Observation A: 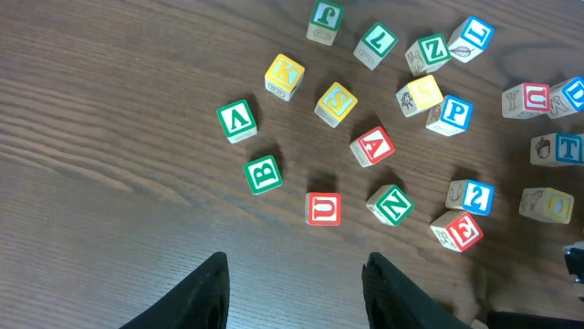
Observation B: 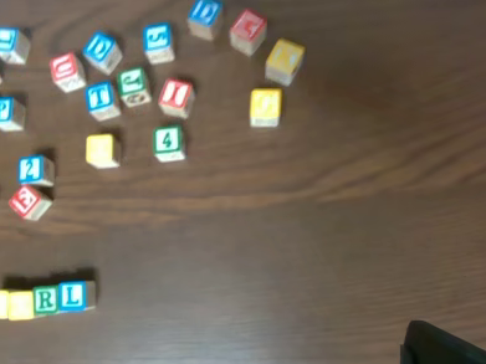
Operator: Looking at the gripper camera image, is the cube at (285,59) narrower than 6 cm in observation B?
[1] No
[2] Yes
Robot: [2] Yes
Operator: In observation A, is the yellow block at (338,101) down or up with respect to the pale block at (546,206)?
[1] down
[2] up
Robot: [2] up
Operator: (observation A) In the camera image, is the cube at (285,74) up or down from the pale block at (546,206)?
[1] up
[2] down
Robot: [1] up
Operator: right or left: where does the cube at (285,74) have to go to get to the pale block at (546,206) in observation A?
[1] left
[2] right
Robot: [2] right
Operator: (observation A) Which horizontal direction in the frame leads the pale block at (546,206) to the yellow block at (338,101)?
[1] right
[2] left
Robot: [2] left
